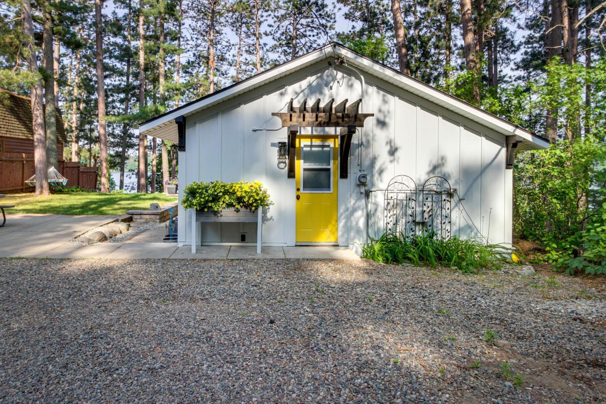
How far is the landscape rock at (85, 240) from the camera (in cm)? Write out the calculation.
Edge pixels: (78, 238), (97, 242)
Physical size ≈ 37.9 cm
Size in the image = √((97 - 78)² + (242 - 238)²) = 19 px
Focal length ≈ 360 px
Distance from the camera = focal length × physical size / size in the image = 360 × 37.9 / 19 = 718.1 cm
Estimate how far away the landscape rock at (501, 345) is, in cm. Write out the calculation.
Edge pixels: (493, 342), (511, 346)
Physical size ≈ 15.3 cm
Size in the image = √((511 - 493)² + (346 - 342)²) = 18 px
Distance from the camera = focal length × physical size / size in the image = 360 × 15.3 / 18 = 306.0 cm
